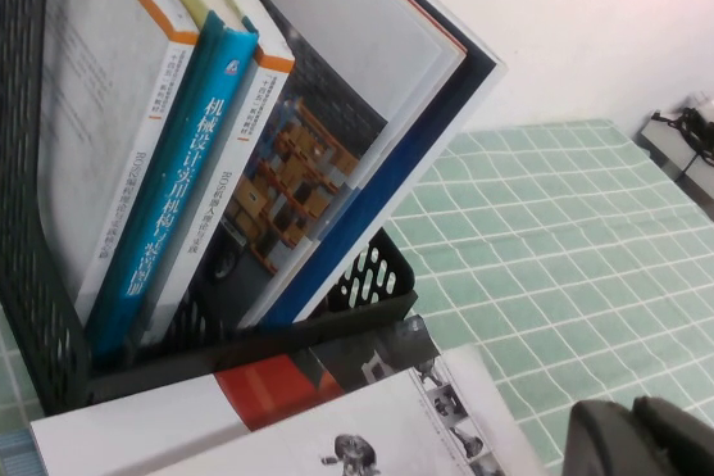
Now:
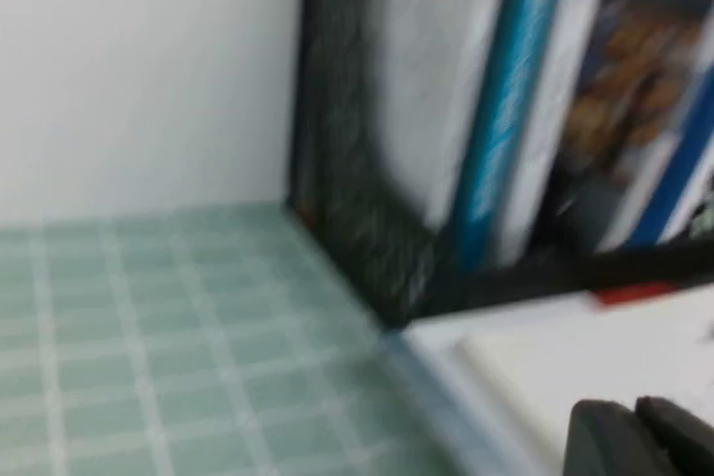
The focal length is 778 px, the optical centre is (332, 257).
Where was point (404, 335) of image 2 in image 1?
[33, 429]
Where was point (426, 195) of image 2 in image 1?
[85, 267]
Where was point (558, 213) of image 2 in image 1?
[217, 275]
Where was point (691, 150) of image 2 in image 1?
[332, 254]
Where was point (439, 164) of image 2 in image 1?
[97, 245]
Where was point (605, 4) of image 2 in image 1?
[282, 101]
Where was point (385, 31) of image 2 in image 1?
[58, 84]
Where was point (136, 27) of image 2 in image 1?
out of view
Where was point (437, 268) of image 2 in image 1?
[82, 351]
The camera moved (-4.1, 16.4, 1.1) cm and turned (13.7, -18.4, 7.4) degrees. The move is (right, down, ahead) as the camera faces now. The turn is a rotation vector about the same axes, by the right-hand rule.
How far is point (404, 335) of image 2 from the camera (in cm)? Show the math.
Match in image 1: (33, 429)
Lens distortion: small
With the camera's turn undone = (33, 429) rotated by (-13.7, 18.4, -7.4) degrees = (320, 644)
Parallax in y = 644 - 335 = 309 px
Pixels from centre = 644 - 257 = 387 px
Depth = (focal length * move down - pixels from centre * move ahead) / parallax = (778 * 16.4 - 387 * 1.1) / 309 = (12759.2 - 425.7) / 309 = 12333.5 / 309 = 39.9 cm
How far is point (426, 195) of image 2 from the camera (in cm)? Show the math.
Match in image 1: (85, 267)
Lens distortion: small
With the camera's turn undone = (85, 267) rotated by (-13.7, 18.4, -7.4) degrees = (355, 469)
Parallax in y = 469 - 195 = 274 px
Pixels from centre = 469 - 257 = 212 px
Depth = (focal length * move down - pixels from centre * move ahead) / parallax = (778 * 16.4 - 212 * 1.1) / 274 = (12759.2 - 233.2) / 274 = 12526 / 274 = 45.7 cm
